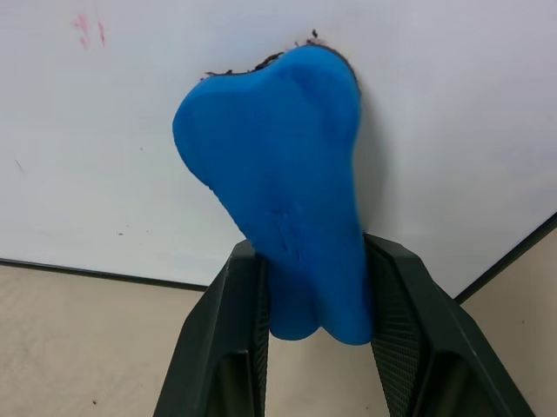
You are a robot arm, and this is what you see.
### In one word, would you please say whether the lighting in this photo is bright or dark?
Bright

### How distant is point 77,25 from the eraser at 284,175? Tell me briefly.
0.053 meters or so.

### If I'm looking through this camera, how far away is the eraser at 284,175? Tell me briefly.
0.070 meters or so.

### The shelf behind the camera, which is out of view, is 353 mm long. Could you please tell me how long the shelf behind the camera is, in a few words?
353 mm long

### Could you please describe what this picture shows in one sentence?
A black two-fingered gripper holds a blue, bone-shaped object against a white surface with some dark and pinkish marks, above a beige surface.

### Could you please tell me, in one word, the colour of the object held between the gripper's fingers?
Blue

